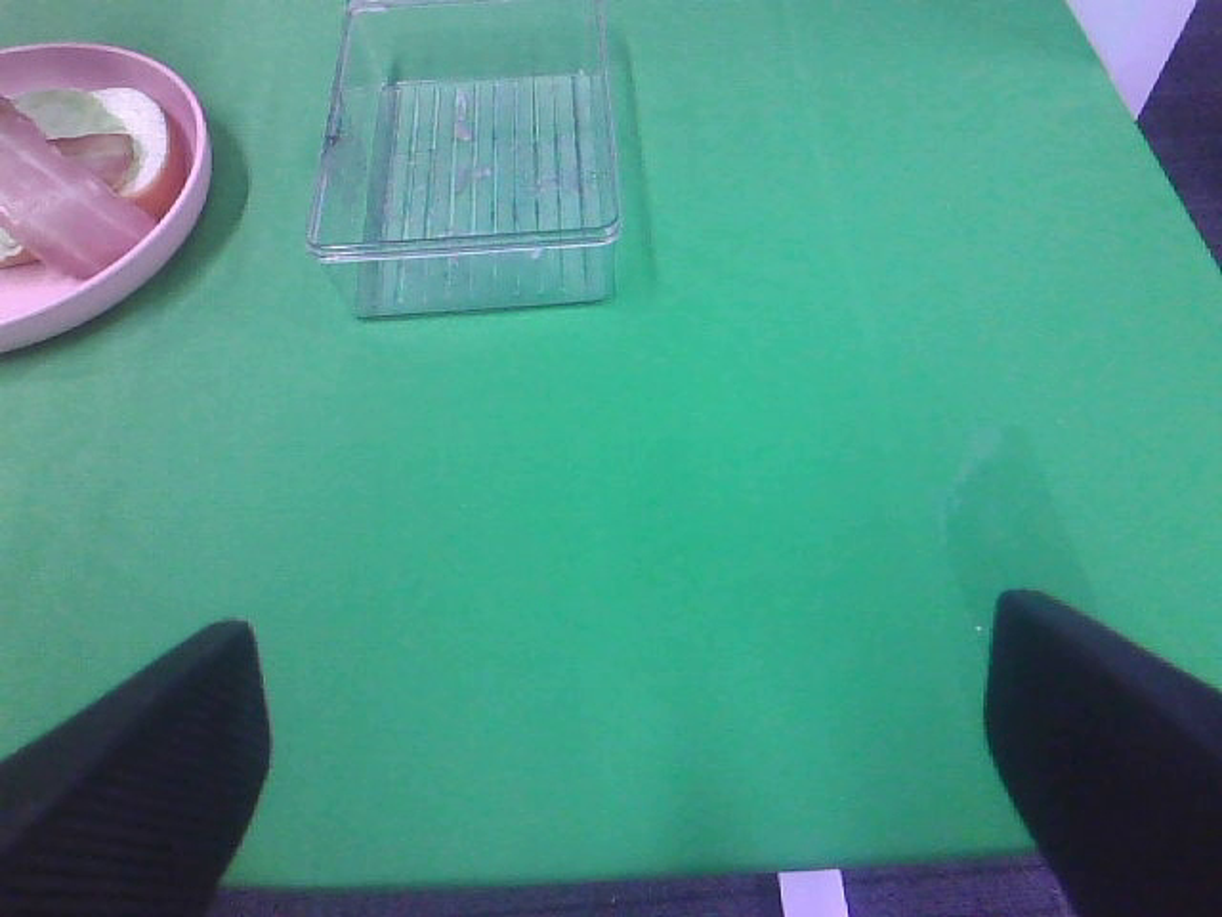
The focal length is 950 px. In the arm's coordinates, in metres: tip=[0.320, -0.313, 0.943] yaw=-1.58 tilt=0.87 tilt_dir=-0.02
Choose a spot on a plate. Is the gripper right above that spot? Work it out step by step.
Plate: pixel (44, 300)
Spot straight below the gripper: (583, 849)
Offset right in the image ≈ -0.245 m
Offset up in the image ≈ 0.231 m
Image right, in the arm's axes = (cos(yaw), sin(yaw)) = (cos(-1.58), sin(-1.58)) = (-0.009, -1.000)
Image up, in the arm's axes = (-sin(yaw), cos(yaw)) = (1.000, -0.009)
Move = offset right · image right + offset up · image up = -0.245 · (-0.009, -1.000) + 0.231 · (1.000, -0.009) = (0.233, 0.243) m
Goal = tip + move = (0.320, -0.313) + (0.233, 0.243) = (0.553, -0.070) m
Length of the move = √(0.233² + 0.243²) = 0.337 m
Lined up (within 0.02 m)? 0.337 ≥ 0.02, so no
